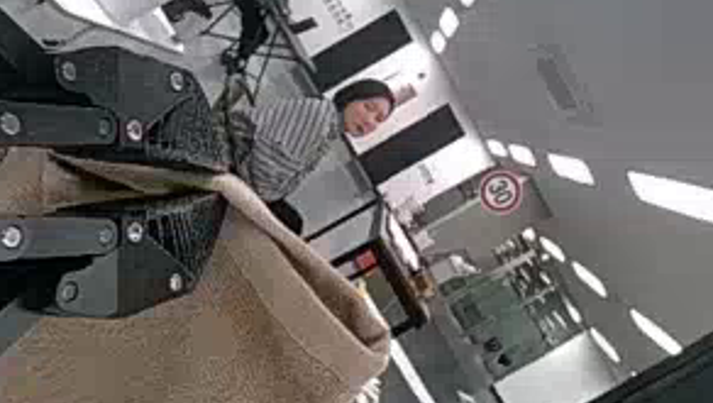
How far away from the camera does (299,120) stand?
195.3cm

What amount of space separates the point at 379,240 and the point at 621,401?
0.972 metres

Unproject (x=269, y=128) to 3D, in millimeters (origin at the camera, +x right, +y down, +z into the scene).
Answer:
(-305, -263, 1921)

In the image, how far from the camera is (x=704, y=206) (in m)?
3.407

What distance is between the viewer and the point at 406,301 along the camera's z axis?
1806mm

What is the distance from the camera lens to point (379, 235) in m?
1.822

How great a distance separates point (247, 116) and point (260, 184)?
25.3cm

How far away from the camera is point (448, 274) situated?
188.0cm

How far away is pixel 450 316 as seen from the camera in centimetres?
830.3

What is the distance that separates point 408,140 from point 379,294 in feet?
8.305

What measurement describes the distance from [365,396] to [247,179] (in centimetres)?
253.4

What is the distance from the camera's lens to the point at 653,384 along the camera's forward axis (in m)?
1.702

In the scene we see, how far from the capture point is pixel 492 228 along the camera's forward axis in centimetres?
738.8

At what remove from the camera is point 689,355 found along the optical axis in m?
1.713

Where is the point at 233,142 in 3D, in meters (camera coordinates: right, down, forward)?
(-0.429, -0.208, 1.907)

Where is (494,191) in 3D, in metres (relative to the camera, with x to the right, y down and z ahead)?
(1.519, -0.109, 5.711)
